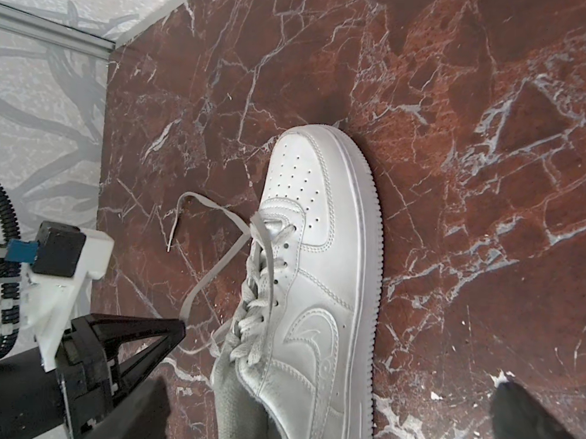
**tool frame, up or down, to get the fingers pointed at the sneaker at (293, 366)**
Down.

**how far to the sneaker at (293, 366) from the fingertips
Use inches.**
7.3 inches.

